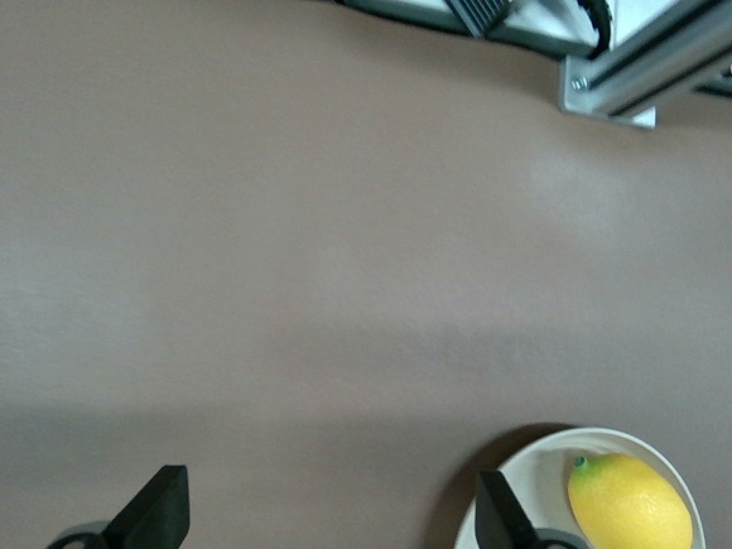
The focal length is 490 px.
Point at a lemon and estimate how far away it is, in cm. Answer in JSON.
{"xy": [632, 516], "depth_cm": 29.0}
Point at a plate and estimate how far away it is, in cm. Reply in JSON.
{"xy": [538, 472], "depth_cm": 33.8}
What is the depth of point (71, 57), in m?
0.286
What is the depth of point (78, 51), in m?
0.288
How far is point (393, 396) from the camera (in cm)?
32.5
